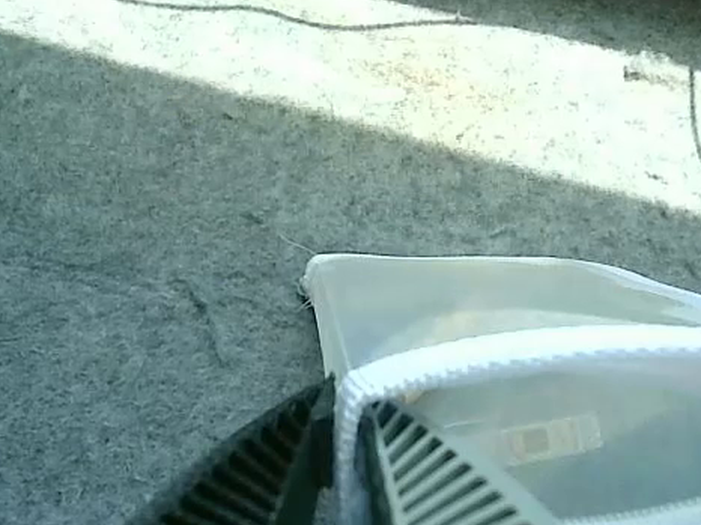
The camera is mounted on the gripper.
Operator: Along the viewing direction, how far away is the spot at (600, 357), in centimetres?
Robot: ~11.5 centimetres
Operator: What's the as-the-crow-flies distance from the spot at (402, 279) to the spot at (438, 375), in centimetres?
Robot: ~18.7 centimetres
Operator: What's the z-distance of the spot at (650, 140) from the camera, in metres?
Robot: ~0.335 metres
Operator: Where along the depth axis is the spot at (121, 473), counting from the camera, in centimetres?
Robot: ~27.9 centimetres
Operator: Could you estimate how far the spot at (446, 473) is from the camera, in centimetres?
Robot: ~9.8 centimetres
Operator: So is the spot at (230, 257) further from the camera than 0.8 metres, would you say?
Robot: Nope
